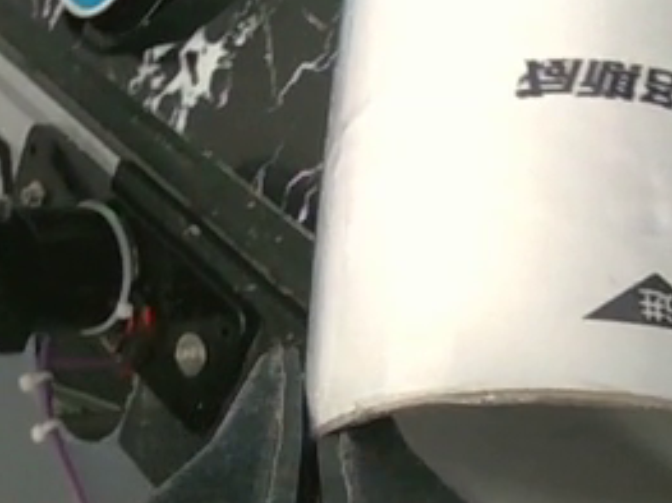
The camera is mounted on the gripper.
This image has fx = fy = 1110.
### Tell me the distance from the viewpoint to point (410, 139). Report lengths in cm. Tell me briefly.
Depth: 12.7 centimeters.

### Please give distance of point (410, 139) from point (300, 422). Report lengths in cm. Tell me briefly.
~3.5 centimeters

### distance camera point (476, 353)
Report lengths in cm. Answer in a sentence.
Point (476, 353) sits about 10.8 centimeters away.

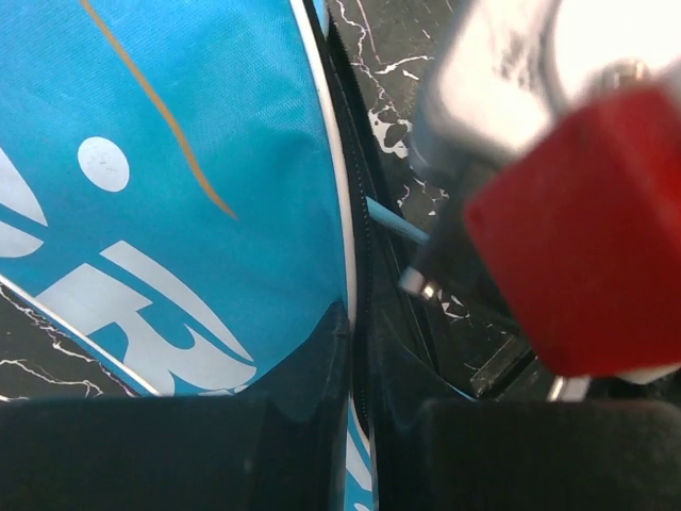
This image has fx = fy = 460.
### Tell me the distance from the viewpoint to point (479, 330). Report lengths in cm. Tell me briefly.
Depth: 34.3 centimeters.

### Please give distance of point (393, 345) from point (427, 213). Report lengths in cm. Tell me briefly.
~20.8 centimeters

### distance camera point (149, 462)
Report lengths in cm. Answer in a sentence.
Point (149, 462) sits about 3.2 centimeters away.

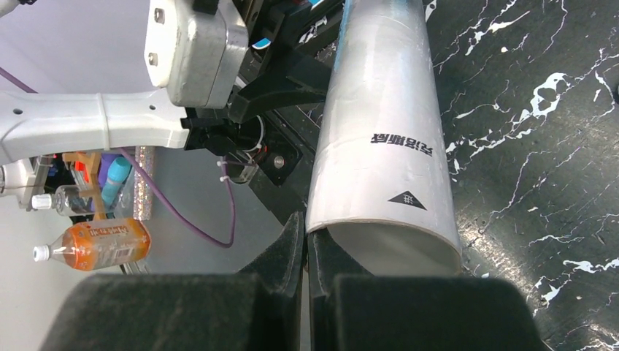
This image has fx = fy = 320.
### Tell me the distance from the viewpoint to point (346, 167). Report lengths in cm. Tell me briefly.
Depth: 12.2 centimeters.

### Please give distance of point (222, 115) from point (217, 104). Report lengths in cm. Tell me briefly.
~29.4 centimeters

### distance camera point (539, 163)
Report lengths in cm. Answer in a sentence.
Point (539, 163) sits about 30.4 centimeters away.

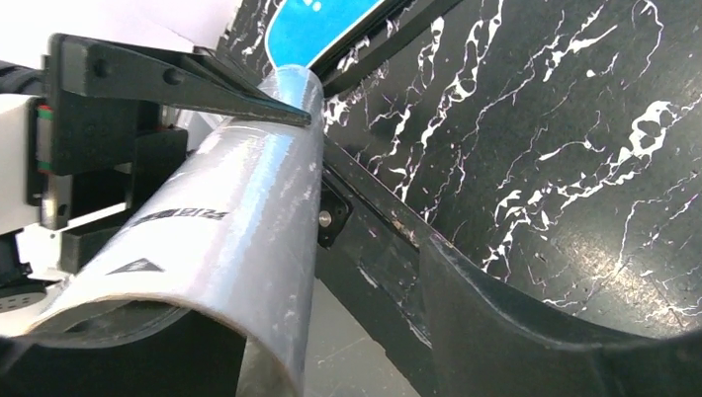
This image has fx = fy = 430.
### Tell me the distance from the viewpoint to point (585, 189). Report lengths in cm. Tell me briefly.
Depth: 35.4 centimeters.

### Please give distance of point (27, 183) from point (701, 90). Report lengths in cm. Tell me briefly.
~41.5 centimeters

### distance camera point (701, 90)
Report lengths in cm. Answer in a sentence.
Point (701, 90) sits about 30.4 centimeters away.

